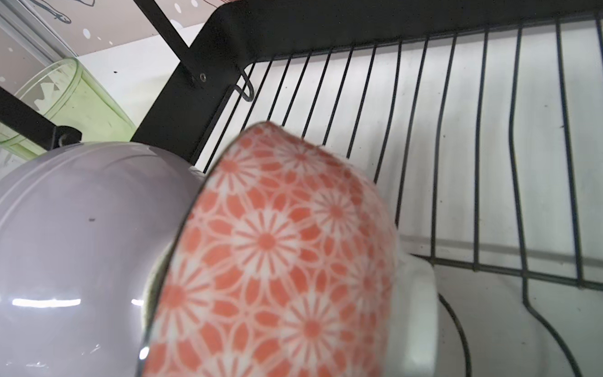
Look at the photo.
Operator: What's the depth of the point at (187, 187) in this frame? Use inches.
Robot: 4.9 in
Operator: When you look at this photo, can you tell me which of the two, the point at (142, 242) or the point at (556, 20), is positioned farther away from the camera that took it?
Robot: the point at (556, 20)
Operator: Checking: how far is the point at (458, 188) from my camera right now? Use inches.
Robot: 6.3 in
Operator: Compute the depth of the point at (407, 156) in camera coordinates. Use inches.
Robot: 7.2 in
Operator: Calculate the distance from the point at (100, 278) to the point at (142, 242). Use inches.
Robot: 0.6 in
